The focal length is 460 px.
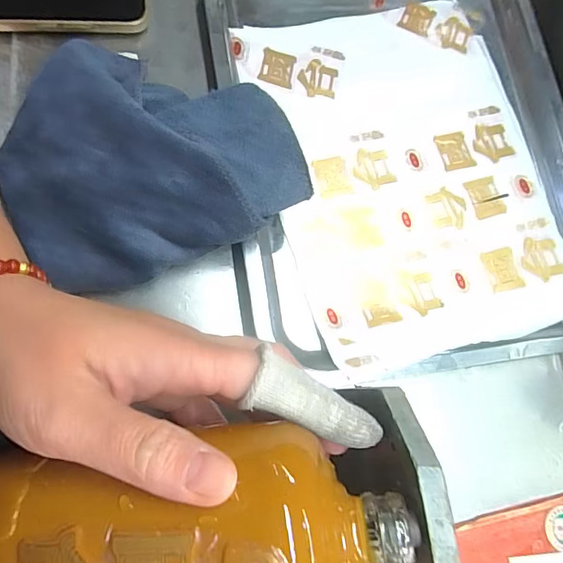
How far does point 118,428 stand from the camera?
13.9 cm

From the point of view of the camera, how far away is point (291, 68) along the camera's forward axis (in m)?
0.358

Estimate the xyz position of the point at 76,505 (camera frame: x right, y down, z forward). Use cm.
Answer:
(-7.1, 7.7, 15.2)

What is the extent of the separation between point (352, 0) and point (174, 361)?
0.357 metres

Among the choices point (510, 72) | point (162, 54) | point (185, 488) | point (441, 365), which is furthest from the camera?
point (510, 72)

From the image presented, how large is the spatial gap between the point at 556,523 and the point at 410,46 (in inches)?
14.20

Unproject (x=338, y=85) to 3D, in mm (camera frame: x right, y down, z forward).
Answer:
(43, -153, 365)

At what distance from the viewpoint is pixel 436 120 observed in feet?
1.212

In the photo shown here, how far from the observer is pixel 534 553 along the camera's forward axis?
0.985ft

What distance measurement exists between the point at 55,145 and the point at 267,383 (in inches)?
8.15

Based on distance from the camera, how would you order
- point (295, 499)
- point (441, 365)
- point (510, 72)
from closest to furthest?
point (295, 499) < point (441, 365) < point (510, 72)

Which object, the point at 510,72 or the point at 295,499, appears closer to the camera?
the point at 295,499

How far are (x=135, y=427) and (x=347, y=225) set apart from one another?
0.764 ft

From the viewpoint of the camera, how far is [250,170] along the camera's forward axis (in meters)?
0.267

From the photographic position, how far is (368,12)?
389mm

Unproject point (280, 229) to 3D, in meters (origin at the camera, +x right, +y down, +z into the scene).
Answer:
(-0.002, -0.036, 0.323)

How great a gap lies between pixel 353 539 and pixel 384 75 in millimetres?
331

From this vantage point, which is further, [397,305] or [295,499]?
[397,305]

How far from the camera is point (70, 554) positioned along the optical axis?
14.2cm

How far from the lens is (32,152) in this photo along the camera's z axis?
277mm

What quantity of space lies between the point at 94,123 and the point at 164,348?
0.556 feet

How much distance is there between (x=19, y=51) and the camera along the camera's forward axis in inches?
12.78

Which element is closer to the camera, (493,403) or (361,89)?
(493,403)
